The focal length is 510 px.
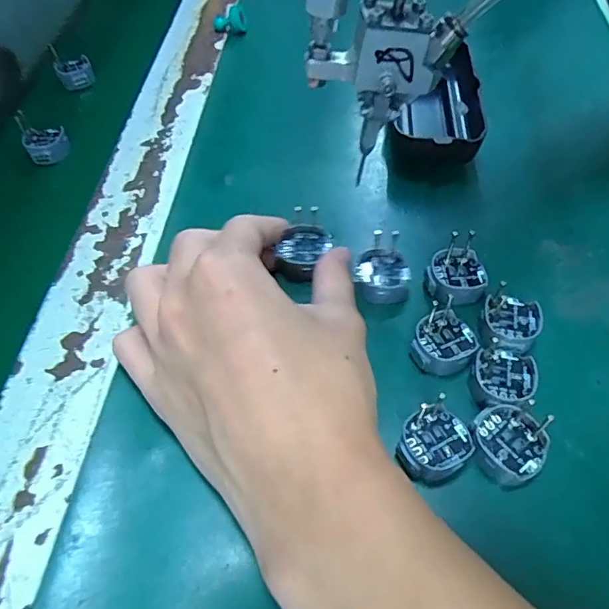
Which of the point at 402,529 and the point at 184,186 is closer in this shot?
the point at 402,529

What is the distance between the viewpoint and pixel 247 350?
0.553 ft

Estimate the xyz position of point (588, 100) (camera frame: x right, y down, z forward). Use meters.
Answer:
(0.191, -0.137, 0.341)

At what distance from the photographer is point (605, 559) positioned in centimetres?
18.1

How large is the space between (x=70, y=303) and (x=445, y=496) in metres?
0.196

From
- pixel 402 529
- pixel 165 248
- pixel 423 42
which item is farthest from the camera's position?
pixel 165 248

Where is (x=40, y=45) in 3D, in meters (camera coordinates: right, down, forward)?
(-0.698, -0.684, 1.341)

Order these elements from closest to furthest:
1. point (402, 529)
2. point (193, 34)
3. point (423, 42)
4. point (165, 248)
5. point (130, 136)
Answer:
point (402, 529) → point (423, 42) → point (165, 248) → point (130, 136) → point (193, 34)

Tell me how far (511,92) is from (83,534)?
34.4 cm

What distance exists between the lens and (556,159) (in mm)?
305

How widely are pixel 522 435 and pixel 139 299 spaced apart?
0.168 metres

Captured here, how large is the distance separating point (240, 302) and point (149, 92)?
0.828ft

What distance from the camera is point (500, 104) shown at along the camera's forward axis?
32.1 cm

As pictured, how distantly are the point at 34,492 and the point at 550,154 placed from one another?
322mm

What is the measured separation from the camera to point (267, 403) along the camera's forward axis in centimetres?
16.3

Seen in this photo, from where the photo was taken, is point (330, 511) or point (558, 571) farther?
point (558, 571)

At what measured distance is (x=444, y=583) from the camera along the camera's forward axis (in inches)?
5.18

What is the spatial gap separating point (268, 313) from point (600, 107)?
297mm

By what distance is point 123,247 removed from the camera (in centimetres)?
27.2

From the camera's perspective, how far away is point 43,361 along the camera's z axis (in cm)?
23.4

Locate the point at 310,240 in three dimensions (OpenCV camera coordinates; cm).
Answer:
(0.3, -3.3, 25.8)

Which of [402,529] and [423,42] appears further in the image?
[423,42]

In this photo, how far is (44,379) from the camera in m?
0.229
